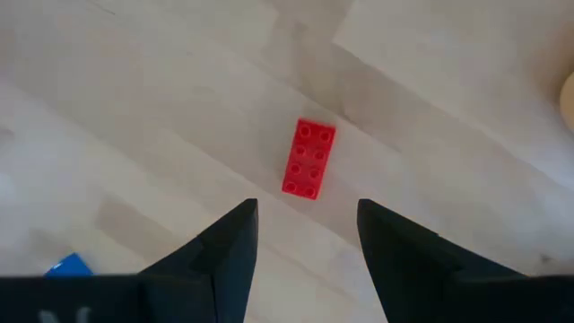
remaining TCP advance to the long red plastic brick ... 14 centimeters
